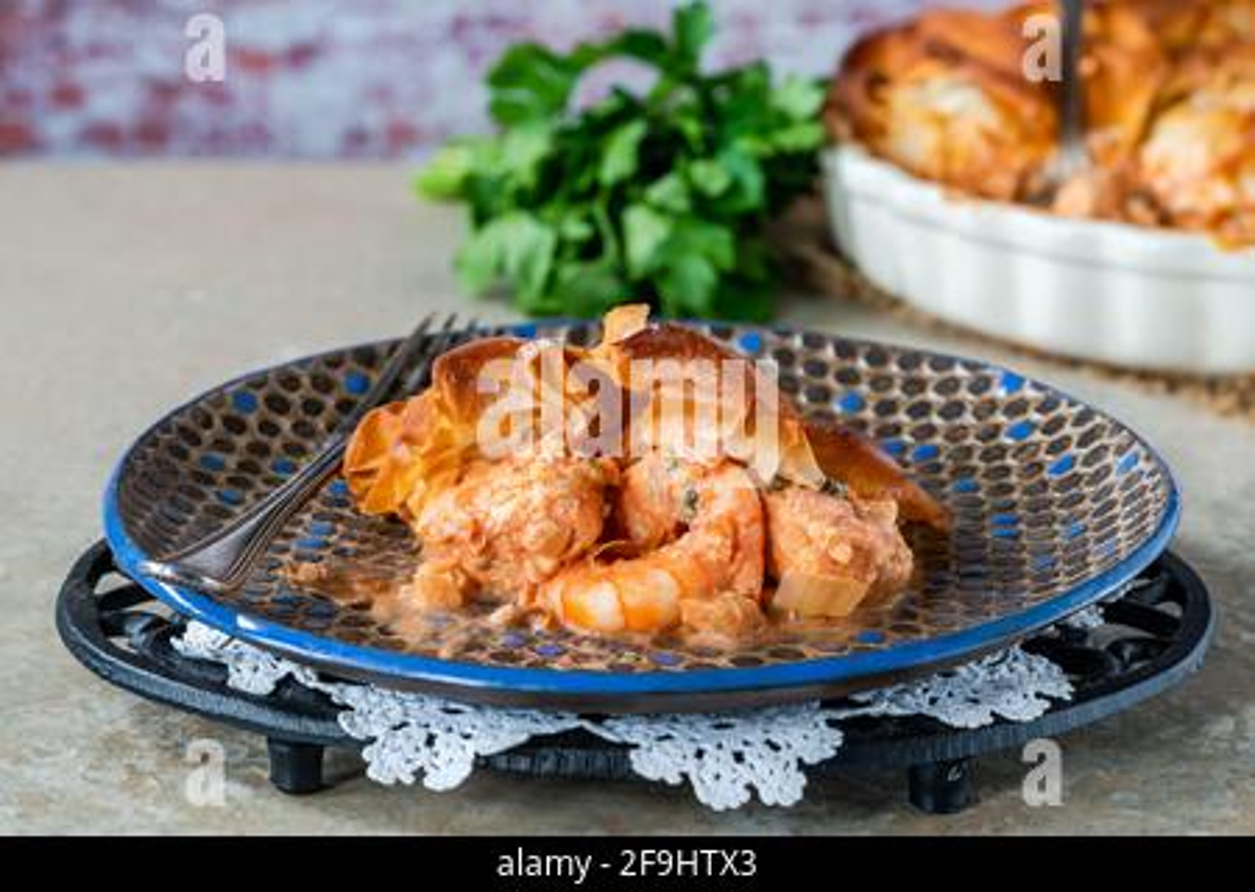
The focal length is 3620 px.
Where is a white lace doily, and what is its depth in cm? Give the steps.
Location: (651, 745)
Edge pixels: (174, 645), (1069, 695)
Span in the image = √((1069 - 174)² + (695 - 645)²) = 896 px
True span ≈ 20.8 cm
Depth = focal length × true span / span in the image = 3620 × 20.8 / 896 = 84.0 cm
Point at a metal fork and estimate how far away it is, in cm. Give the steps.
Location: (305, 483)
Edge pixels: (174, 583), (475, 321)
Span in the image = √((475 - 174)² + (583 - 321)²) = 399 px
True span ≈ 9.8 cm
Depth = focal length × true span / span in the image = 3620 × 9.8 / 399 = 88.9 cm
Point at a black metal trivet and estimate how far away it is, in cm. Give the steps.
Location: (918, 745)
Edge pixels: (65, 645), (1169, 687)
Span in the image = √((1169 - 65)² + (687 - 645)²) = 1105 px
True span ≈ 26.6 cm
Depth = focal length × true span / span in the image = 3620 × 26.6 / 1105 = 87.1 cm
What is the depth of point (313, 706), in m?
0.85
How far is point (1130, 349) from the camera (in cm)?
120.4
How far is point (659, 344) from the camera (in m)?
0.90
